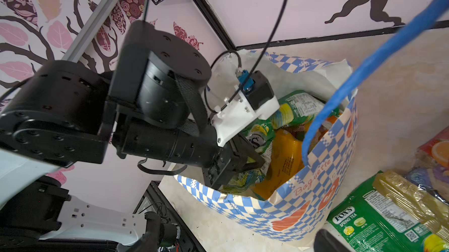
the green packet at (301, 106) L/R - right
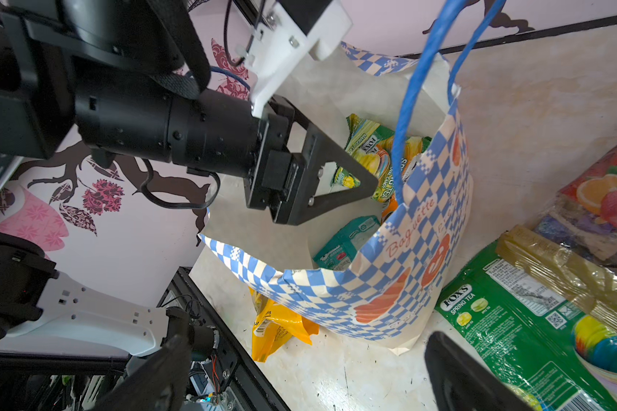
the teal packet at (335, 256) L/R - right
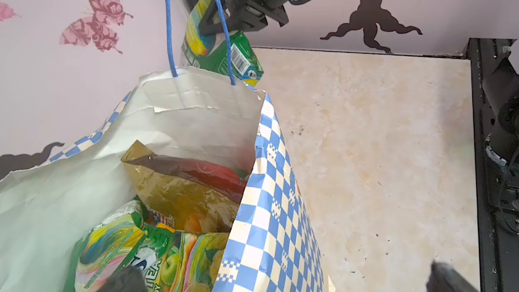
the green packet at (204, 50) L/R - left
